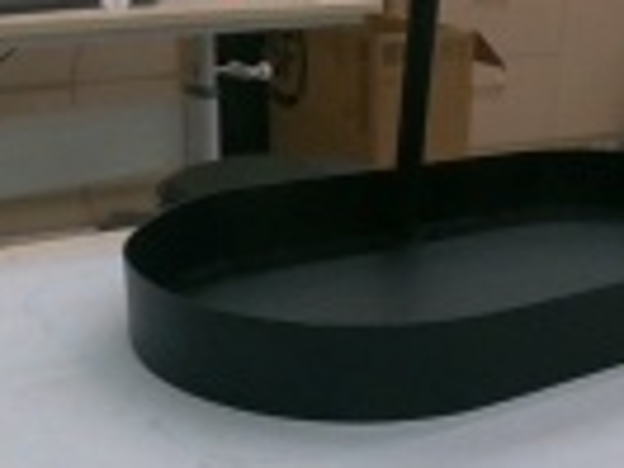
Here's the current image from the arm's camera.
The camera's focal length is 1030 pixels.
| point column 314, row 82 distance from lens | 2.57 meters. |
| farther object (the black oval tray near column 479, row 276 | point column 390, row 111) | Point column 390, row 111. |
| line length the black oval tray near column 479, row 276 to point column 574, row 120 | 3.03 meters. |
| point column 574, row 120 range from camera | 3.31 meters. |
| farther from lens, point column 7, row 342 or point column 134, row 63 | Point column 134, row 63. |
